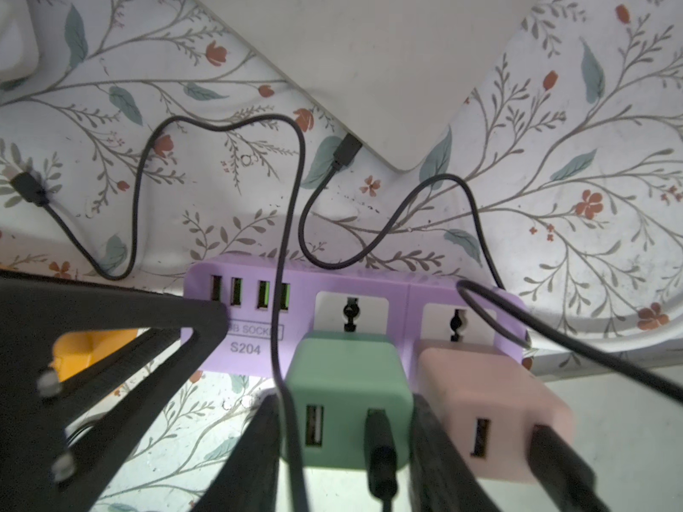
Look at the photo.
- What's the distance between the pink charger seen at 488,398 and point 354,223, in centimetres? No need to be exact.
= 10
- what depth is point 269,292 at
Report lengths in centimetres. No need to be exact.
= 14
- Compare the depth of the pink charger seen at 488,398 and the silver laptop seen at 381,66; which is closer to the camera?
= pink charger
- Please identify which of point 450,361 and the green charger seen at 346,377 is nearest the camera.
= green charger seen at 346,377
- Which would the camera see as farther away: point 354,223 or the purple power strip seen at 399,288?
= point 354,223
